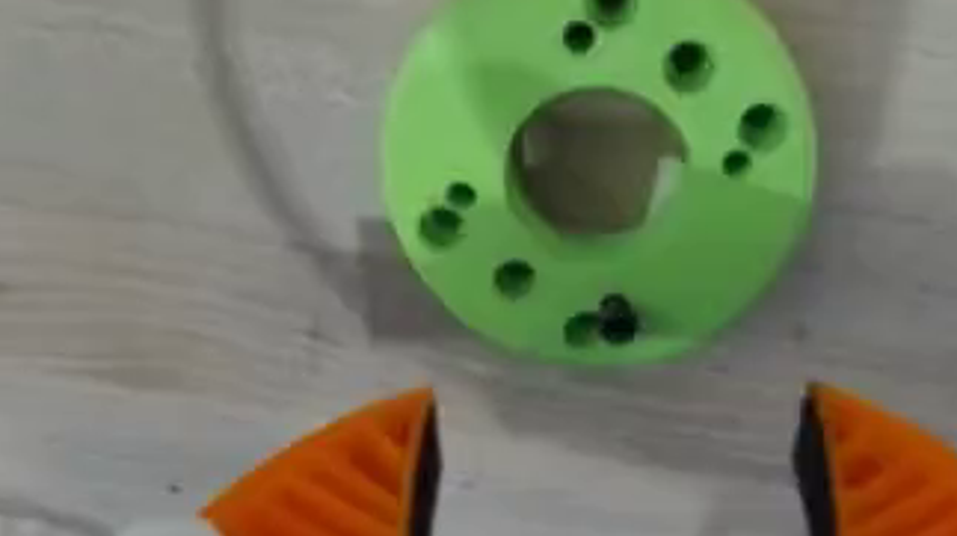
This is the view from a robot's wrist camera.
width across the green disc located at <597, 16>: 8.7 centimeters
